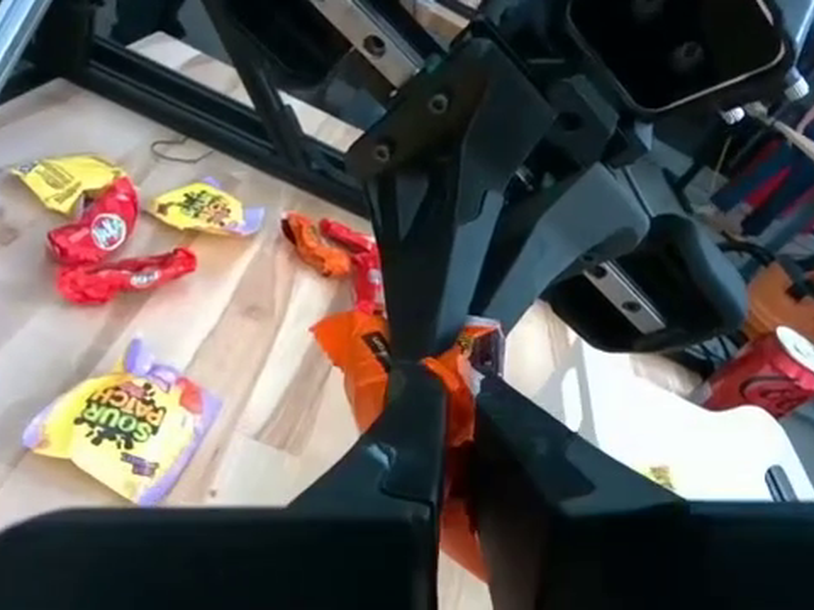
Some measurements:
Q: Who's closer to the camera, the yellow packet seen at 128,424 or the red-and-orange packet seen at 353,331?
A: red-and-orange packet
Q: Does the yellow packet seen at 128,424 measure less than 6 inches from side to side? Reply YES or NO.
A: YES
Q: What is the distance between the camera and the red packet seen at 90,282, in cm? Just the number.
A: 33.7
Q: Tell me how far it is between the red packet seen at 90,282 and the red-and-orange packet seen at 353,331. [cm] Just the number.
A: 27.2
